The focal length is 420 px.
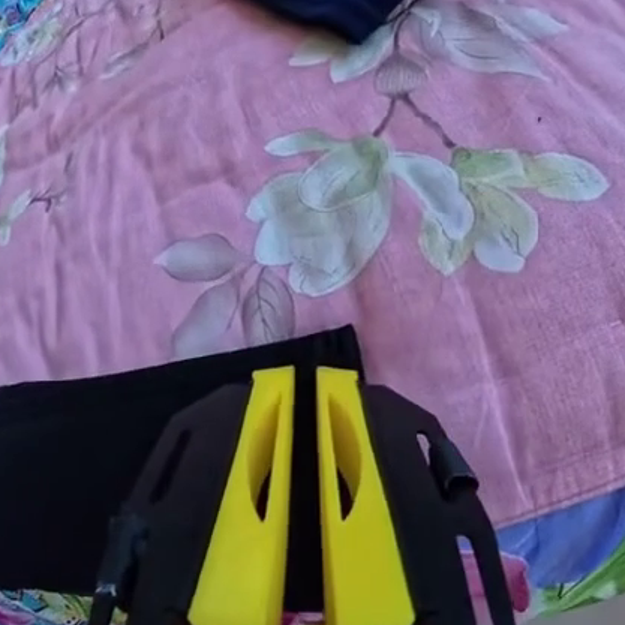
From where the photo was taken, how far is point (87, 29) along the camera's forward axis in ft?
1.320

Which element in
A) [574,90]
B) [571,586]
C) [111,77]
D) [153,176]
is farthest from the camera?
[111,77]

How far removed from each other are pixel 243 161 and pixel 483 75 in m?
0.146

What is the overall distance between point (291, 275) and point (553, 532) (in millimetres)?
174

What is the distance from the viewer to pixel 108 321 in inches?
9.88

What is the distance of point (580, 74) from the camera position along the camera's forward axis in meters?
0.181

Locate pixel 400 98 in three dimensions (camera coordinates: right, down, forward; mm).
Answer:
(49, -121, 220)

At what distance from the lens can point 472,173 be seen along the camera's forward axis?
0.189 metres

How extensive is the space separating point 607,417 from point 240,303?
7.14 inches

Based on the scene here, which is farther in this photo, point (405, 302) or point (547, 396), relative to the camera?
point (405, 302)

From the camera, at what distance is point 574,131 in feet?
0.570

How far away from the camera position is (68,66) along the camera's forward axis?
15.54 inches

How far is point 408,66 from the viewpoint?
22.5cm

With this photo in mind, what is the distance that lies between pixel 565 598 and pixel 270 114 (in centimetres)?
31.5

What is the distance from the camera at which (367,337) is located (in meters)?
0.190

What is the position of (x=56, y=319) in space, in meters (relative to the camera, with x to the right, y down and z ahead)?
(-0.186, 0.001, 0.274)

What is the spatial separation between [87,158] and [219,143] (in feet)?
0.457

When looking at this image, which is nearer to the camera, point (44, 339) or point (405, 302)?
point (405, 302)

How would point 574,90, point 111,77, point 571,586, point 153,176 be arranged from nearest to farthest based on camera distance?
1. point 571,586
2. point 574,90
3. point 153,176
4. point 111,77

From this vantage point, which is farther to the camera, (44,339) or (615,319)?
(44,339)

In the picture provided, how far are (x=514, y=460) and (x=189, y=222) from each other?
0.714ft

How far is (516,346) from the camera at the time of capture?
164 millimetres

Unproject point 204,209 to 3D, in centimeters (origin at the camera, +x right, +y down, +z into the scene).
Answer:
(-6.5, -6.3, 24.8)
